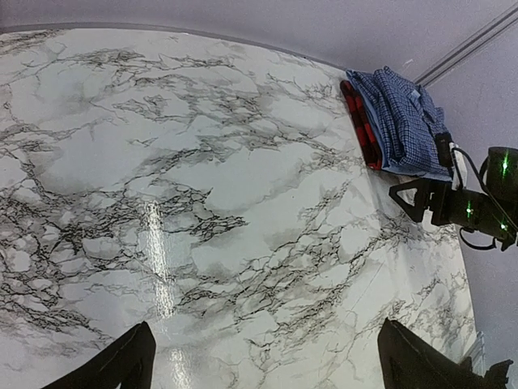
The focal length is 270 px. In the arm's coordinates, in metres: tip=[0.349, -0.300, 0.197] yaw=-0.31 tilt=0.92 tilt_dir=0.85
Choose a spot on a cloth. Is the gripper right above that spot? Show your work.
Cloth: pixel (369, 146)
Going straight down, the gripper lands at: (180, 317)
Gap right in the picture ≈ 0.302 m
Gap up in the picture ≈ 0.276 m
Picture right, in the arm's axes = (cos(yaw), sin(yaw)) = (cos(-0.31), sin(-0.31)) = (0.952, -0.305)
Picture up, in the arm's axes = (-sin(yaw), cos(yaw)) = (0.305, 0.952)
Move = gap right * picture right + gap up * picture up = 0.302 * (0.952, -0.305) + 0.276 * (0.305, 0.952) = (0.372, 0.171) m
Target = tip + move = (0.349, -0.300) + (0.372, 0.171) = (0.721, -0.129) m
Distance to move = sqrt(0.372^2 + 0.171^2) = 0.409 m
Lined up (within 0.02 m)? 0.409 >= 0.02, so no
